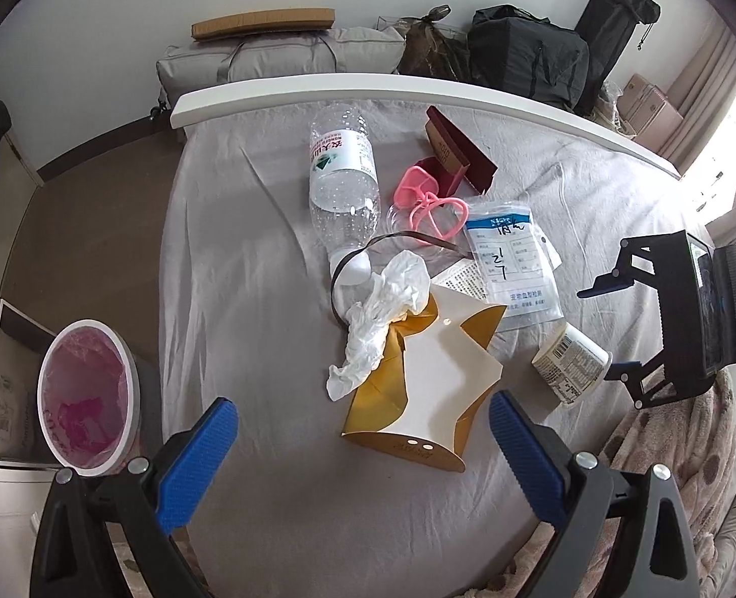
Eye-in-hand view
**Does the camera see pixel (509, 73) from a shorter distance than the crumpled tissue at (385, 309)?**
no

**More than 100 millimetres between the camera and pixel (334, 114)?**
yes

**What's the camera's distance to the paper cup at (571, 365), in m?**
0.218

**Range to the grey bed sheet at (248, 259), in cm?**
26.6

